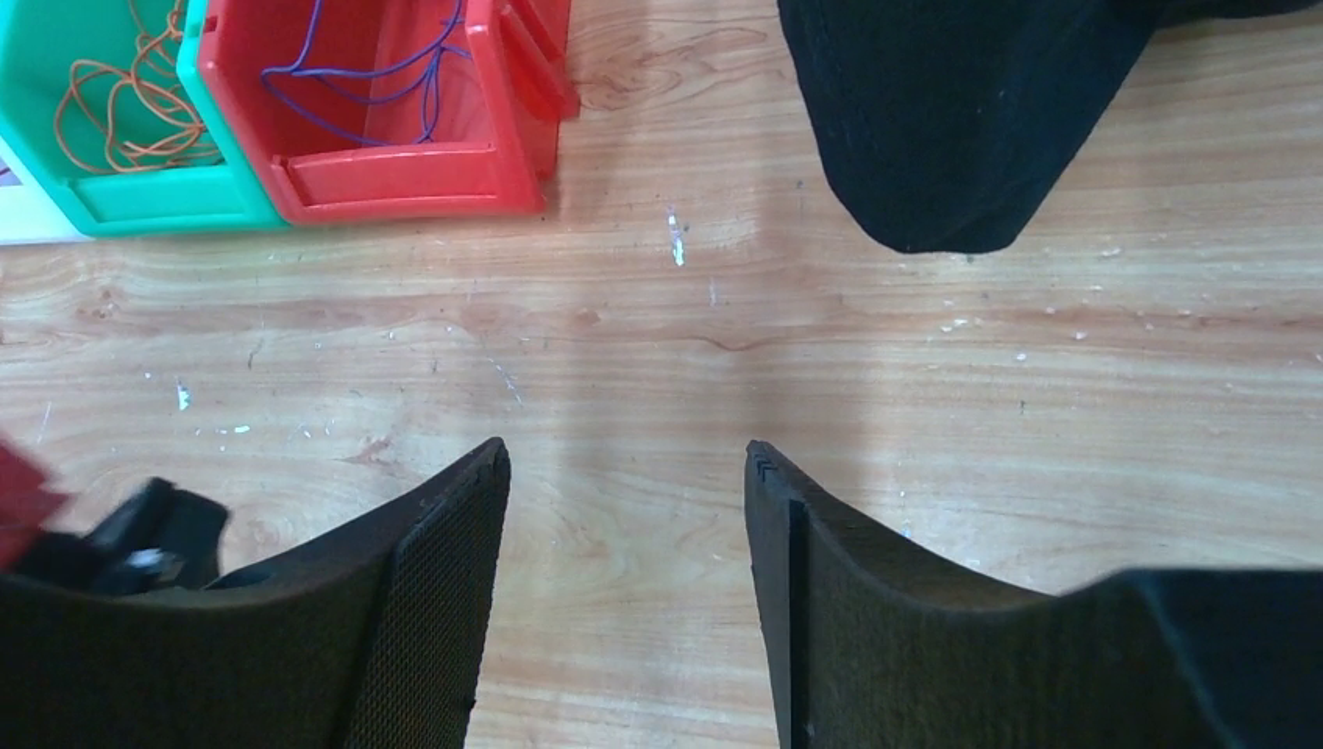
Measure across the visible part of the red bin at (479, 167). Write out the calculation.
Physical span ≈ 13.5 cm
Opposite edges: (223, 112), (576, 112)
Span in pixels = 576 - 223 = 353 px
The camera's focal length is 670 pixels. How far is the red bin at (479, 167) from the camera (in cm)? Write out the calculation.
Depth = focal length × physical span / span in pixels = 670 × 13.5 / 353 = 25.6 cm
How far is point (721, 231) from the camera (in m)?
0.260
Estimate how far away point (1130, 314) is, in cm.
21.5
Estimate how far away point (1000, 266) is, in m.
0.229
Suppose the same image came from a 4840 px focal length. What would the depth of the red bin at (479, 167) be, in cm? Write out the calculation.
Depth = focal length × physical span / span in pixels = 4840 × 13.5 / 353 = 185.1 cm
